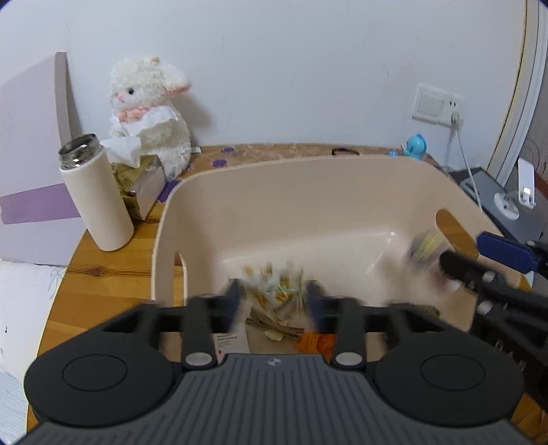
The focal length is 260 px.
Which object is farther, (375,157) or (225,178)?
(375,157)

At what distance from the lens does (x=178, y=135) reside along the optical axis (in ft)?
1.373

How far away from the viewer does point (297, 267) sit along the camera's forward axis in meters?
0.297

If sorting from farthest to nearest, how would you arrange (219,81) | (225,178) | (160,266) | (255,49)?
(219,81) > (255,49) > (225,178) > (160,266)

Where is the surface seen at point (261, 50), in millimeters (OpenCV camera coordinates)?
(-24, -327, 405)

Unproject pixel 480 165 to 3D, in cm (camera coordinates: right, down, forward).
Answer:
(68.4, -19.0, 63.0)

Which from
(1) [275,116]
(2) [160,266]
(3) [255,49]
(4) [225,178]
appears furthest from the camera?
(1) [275,116]

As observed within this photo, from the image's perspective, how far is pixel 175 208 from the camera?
20.8 centimetres

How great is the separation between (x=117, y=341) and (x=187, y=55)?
50.1 cm

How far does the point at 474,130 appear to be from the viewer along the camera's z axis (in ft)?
1.777

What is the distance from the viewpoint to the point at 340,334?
0.072 metres

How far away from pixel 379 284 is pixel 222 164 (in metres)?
0.354

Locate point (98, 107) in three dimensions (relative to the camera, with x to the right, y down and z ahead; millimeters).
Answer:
(-389, -253, 421)

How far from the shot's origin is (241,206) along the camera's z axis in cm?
26.7

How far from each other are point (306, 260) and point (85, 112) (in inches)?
22.21

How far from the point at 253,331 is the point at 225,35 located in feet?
1.580

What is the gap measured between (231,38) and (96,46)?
0.945 feet

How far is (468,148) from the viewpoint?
0.585m

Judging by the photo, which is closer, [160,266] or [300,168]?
[160,266]

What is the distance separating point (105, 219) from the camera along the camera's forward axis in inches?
10.82

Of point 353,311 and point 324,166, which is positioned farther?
point 324,166

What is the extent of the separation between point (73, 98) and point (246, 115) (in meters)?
0.411

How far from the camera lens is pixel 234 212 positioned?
26.9 cm
